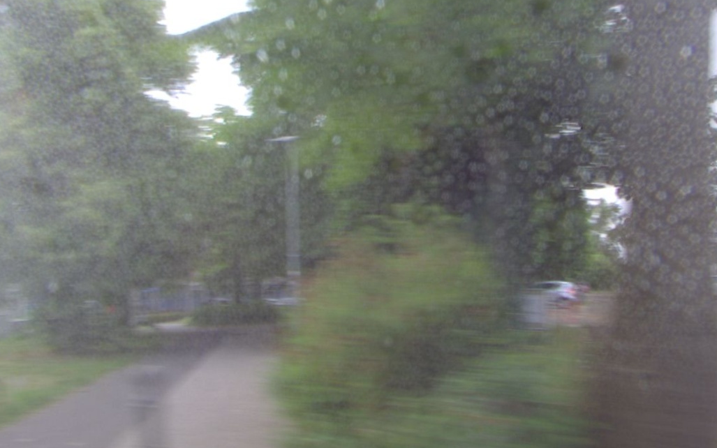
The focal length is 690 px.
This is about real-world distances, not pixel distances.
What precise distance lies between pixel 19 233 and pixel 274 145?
638cm

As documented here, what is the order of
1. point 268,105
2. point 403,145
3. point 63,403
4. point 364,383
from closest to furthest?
point 268,105, point 403,145, point 364,383, point 63,403

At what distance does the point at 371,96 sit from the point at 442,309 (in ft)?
7.17

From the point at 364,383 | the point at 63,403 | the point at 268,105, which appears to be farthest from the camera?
the point at 63,403

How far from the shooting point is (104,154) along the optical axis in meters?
17.5

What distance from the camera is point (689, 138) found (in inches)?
104

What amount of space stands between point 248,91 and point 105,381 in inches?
385

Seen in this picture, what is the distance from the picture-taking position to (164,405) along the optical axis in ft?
28.0

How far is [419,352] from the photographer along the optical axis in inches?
200

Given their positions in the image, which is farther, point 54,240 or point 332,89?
point 54,240

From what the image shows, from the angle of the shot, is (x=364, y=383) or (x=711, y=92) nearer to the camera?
(x=711, y=92)

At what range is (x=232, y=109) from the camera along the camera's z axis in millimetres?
3383

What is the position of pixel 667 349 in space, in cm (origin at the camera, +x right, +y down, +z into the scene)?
(116, 45, 253)

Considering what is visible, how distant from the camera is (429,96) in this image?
3581 millimetres

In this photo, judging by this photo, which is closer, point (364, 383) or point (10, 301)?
point (364, 383)

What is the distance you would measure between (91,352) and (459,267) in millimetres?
14347

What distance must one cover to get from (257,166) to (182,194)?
8.03ft

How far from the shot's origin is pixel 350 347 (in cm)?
492

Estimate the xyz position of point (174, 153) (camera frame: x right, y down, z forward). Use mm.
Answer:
(-5142, -1861, 19418)

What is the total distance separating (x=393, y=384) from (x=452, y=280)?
1.18 meters

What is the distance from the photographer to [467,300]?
17.3ft

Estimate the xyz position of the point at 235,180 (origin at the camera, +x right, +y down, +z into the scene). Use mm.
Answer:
(-3343, -1129, 18819)

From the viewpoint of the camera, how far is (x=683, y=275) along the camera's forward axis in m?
2.55
